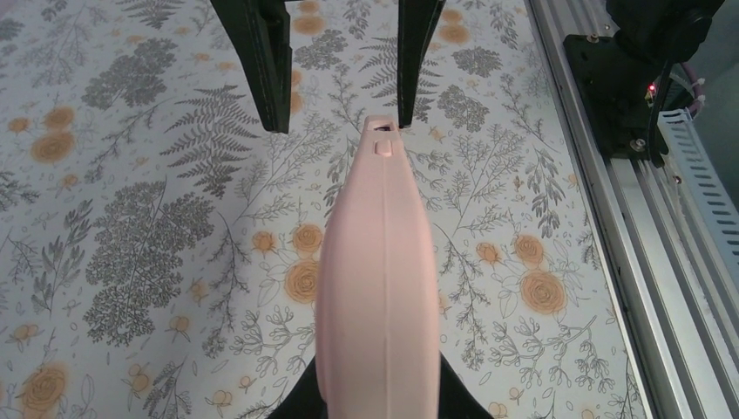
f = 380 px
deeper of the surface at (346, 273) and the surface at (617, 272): The surface at (617, 272)
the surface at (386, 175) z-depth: 8cm
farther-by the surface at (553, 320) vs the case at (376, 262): 25cm
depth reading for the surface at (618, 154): 40cm
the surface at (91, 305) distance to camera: 30cm
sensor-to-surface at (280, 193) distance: 37cm
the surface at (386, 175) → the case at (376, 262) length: 2cm
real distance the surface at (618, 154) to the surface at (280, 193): 36cm
